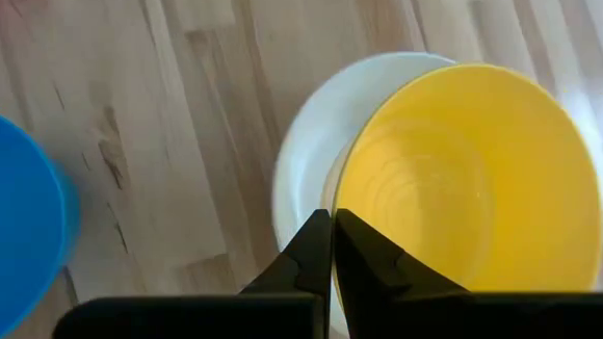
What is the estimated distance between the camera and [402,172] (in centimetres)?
15.1

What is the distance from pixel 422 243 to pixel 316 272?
106 mm

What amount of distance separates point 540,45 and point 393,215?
22.9 cm

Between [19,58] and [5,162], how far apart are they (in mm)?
63

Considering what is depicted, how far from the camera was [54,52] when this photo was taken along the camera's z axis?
203mm

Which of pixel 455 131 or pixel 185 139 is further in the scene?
pixel 185 139

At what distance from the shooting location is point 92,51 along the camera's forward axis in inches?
8.17

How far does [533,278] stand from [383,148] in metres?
0.085

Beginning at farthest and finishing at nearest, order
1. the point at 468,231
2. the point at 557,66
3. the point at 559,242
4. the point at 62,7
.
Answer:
the point at 557,66 → the point at 62,7 → the point at 468,231 → the point at 559,242

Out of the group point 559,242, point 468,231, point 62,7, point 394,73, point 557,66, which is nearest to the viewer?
point 559,242

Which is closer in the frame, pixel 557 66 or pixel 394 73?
pixel 394 73

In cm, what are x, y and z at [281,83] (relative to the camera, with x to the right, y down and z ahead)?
(-1.4, -5.8, 22.9)

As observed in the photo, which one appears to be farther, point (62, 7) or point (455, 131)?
point (62, 7)

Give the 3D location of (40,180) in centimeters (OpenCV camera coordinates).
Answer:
(-14.9, 0.6, 19.1)

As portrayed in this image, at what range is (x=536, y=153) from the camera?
0.464 feet

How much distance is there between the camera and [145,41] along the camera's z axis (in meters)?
0.214

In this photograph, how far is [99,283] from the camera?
20.0 cm

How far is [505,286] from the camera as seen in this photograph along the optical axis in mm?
150

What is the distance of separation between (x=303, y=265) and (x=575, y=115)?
310 millimetres

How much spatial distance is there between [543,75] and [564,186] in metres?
0.177

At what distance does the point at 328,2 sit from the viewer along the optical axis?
239mm

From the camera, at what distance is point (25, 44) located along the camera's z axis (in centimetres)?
20.1

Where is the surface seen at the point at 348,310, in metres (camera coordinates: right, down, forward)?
(0.012, 0.035, 0.085)
